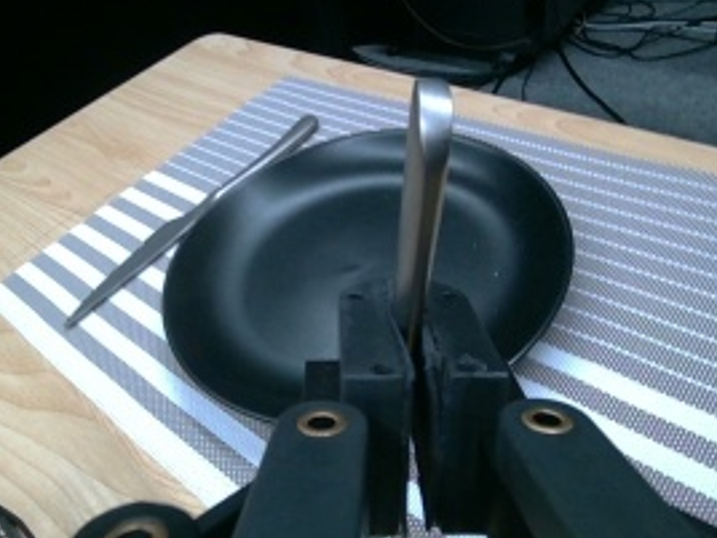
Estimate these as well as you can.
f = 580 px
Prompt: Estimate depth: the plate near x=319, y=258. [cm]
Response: 33 cm

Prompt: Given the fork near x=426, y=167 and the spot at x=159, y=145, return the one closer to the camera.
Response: The fork near x=426, y=167

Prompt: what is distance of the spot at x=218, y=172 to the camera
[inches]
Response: 17 in

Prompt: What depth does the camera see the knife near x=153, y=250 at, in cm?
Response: 37 cm

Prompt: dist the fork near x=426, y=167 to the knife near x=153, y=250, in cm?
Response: 33 cm

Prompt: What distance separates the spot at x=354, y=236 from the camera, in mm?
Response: 336 mm

